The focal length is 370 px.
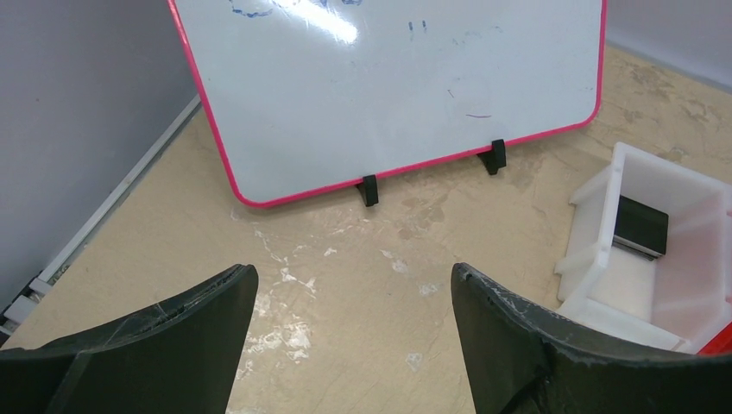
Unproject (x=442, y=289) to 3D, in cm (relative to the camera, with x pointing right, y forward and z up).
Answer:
(7.2, 37.6, -8.0)

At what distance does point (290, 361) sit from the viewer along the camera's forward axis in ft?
1.11

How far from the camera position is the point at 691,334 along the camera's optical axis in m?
0.32

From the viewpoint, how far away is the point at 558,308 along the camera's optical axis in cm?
35.1

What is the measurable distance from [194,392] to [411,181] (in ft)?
1.14

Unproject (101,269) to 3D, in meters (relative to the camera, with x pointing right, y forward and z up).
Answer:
(-0.261, 0.355, -0.057)

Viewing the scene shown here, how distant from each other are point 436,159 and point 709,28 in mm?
450

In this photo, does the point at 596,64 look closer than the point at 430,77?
No

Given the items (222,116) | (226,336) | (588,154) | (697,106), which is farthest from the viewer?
(697,106)

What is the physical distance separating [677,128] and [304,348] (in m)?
0.55

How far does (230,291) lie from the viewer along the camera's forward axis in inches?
4.70

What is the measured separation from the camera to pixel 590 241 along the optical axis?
0.35 m

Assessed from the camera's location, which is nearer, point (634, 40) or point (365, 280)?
point (365, 280)

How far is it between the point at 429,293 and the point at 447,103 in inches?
7.68

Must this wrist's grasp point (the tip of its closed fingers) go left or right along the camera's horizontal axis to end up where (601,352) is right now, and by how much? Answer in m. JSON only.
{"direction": "right", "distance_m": 0.047}

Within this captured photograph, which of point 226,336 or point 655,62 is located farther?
point 655,62

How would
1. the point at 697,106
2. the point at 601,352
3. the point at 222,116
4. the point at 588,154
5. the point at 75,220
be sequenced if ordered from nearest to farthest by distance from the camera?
the point at 601,352 → the point at 222,116 → the point at 75,220 → the point at 588,154 → the point at 697,106

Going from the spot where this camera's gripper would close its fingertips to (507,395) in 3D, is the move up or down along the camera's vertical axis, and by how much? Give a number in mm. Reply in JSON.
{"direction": "down", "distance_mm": 20}

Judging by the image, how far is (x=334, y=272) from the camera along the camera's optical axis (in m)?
0.37

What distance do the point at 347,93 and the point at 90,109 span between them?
254mm

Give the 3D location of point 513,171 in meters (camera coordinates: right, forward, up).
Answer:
(0.168, 0.439, 0.047)

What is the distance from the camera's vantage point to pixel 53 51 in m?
0.31

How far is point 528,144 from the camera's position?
1.497 feet

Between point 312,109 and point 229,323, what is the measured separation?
0.27 m

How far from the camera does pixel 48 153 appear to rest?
34.0 centimetres

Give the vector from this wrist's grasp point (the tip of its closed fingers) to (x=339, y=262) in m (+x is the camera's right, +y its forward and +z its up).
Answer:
(-0.025, 0.230, -0.028)

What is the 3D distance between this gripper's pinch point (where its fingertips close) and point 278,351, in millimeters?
232
